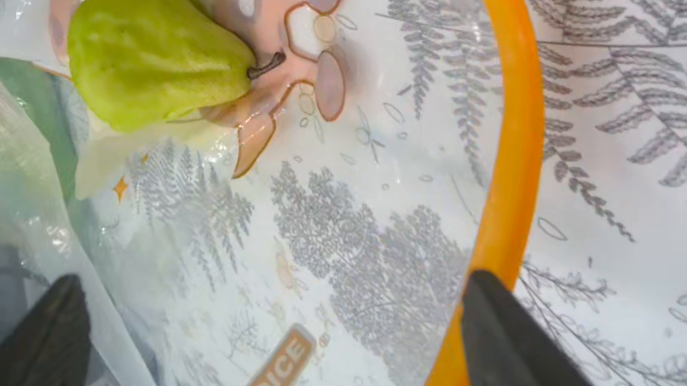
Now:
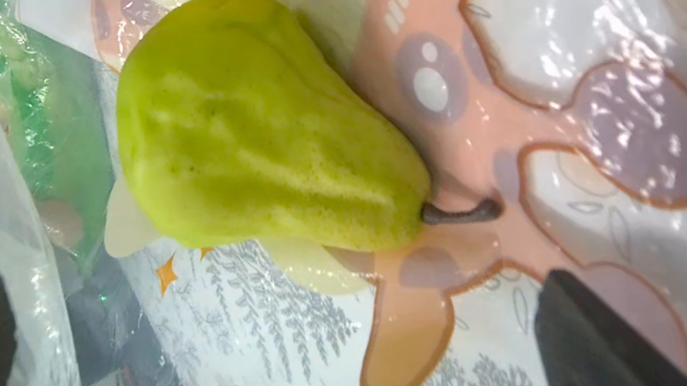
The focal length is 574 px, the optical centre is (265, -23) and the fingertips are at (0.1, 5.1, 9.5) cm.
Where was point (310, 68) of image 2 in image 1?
[181, 6]
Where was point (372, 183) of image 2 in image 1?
[217, 59]
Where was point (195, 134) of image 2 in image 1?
[113, 45]
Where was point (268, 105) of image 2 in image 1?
[155, 25]
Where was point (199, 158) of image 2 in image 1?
[117, 59]
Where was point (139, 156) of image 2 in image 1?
[82, 64]
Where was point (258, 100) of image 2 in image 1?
[149, 23]
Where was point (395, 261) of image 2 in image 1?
[245, 110]
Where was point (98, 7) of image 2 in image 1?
[53, 22]
